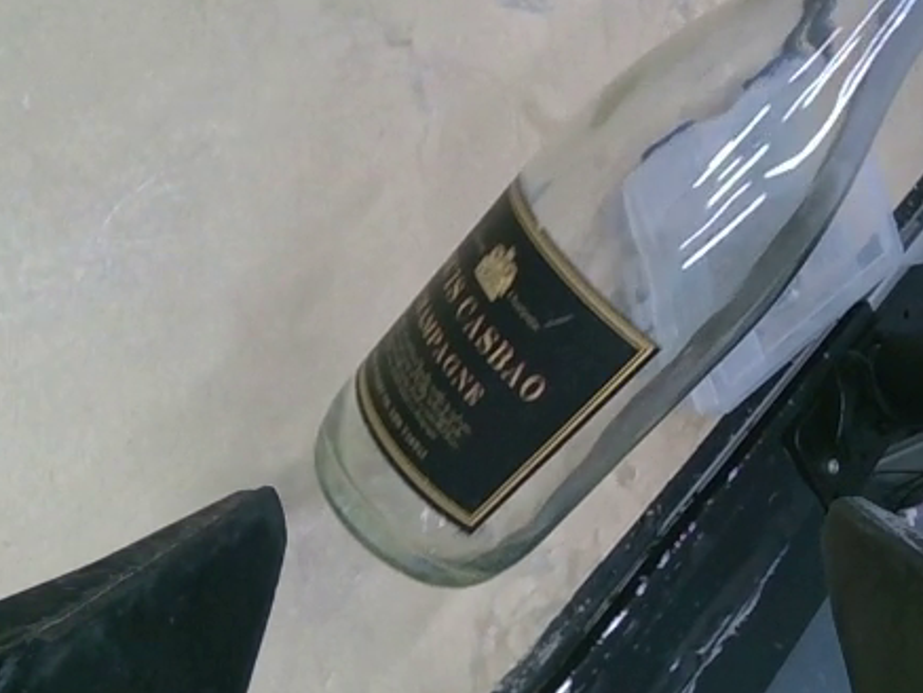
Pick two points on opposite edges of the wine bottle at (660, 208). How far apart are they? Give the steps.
Actual span ≈ 7.5 cm
Opposite edges: (571, 124), (766, 308)
Span in pixels = sqrt((766 - 571)^2 + (308 - 124)^2) = 268 px
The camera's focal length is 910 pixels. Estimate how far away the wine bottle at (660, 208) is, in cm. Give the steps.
Depth = focal length * actual span / span in pixels = 910 * 7.5 / 268 = 25.5 cm
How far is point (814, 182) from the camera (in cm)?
24.9
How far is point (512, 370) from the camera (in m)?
0.250
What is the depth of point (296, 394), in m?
0.358
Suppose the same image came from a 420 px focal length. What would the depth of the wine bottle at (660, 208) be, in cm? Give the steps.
Depth = focal length * actual span / span in pixels = 420 * 7.5 / 268 = 11.8 cm
